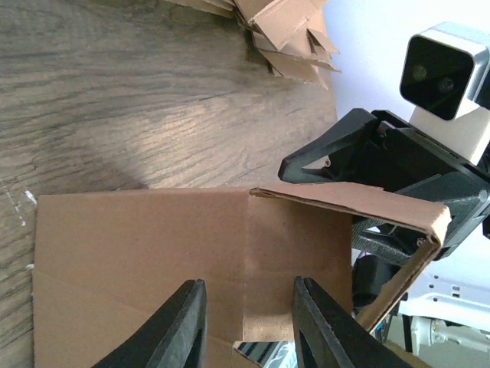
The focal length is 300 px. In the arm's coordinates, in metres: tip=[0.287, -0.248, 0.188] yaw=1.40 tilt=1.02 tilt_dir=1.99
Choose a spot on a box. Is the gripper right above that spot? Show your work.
Box: pixel (116, 252)
Where the gripper would land: (235, 293)
Error right in the image ≈ 0.000 m
Error up in the image ≈ 0.007 m
Image right, in the arm's axes = (cos(yaw), sin(yaw)) = (cos(1.40), sin(1.40)) = (0.170, 0.985)
Image up, in the arm's axes = (-sin(yaw), cos(yaw)) = (-0.985, 0.170)
Move = error right × image right + error up × image up = 0.000 × (0.170, 0.985) + 0.007 × (-0.985, 0.170) = (-0.007, 0.001) m
New position = tip + move = (0.287, -0.248) + (-0.007, 0.001) = (0.280, -0.247) m
Length of the move = √((-0.007)² + 0.001²) = 0.007 m
Lined up (within 0.02 m)? 0.007 < 0.02, so yes
